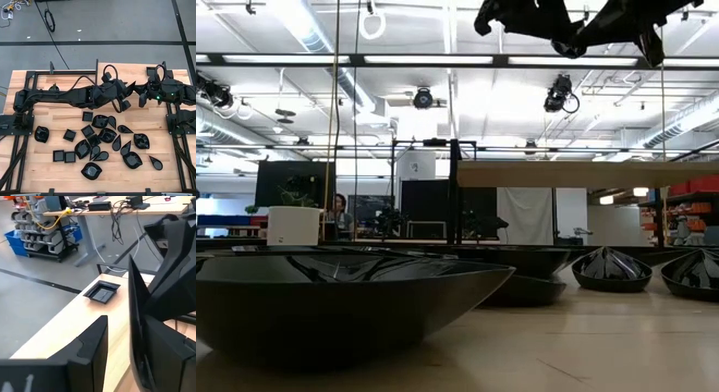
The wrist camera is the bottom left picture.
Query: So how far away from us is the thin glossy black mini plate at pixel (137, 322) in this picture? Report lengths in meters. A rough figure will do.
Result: 0.11 metres
